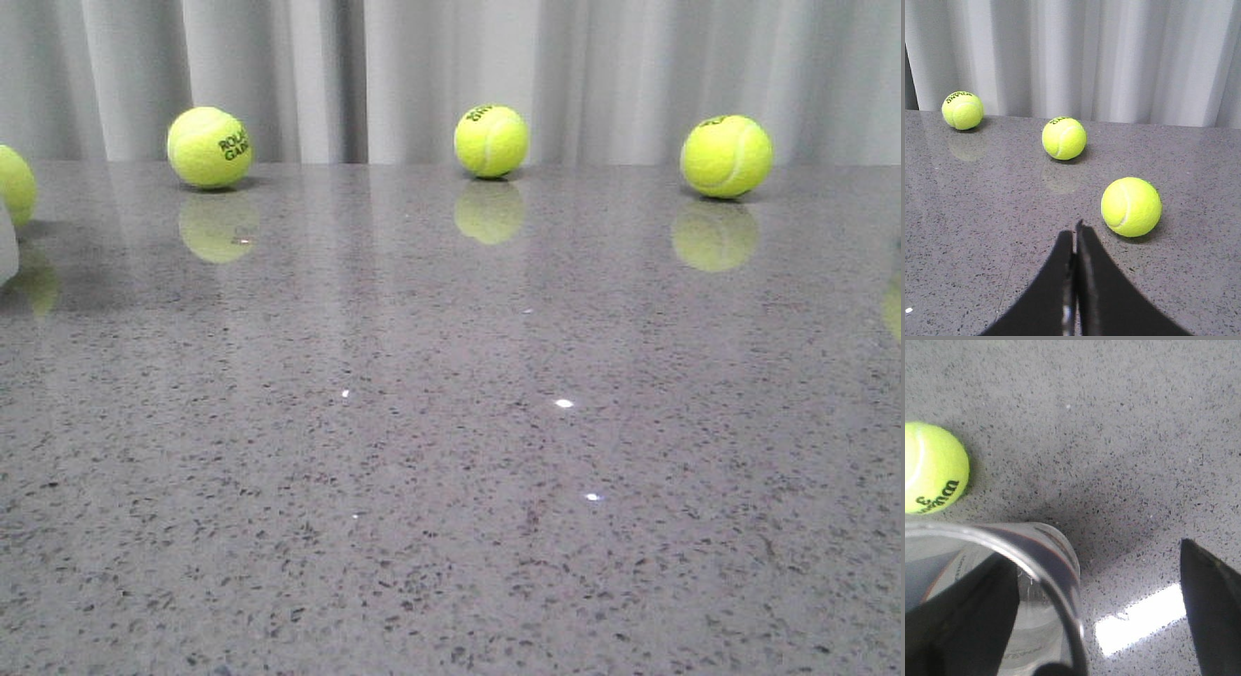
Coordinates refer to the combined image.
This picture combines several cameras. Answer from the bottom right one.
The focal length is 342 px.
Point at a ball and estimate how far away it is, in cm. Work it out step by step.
Pixel: (919, 466)
Endpoints: (921, 421), (921, 513)
Size in the image = 513 - 421 = 92 px
Actual size: about 6.6 cm
Depth = focal length * actual size / size in the image = 342 * 6.6 / 92 = 24.5 cm
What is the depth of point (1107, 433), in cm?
30.8
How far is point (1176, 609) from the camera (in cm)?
28.3
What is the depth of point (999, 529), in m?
0.14
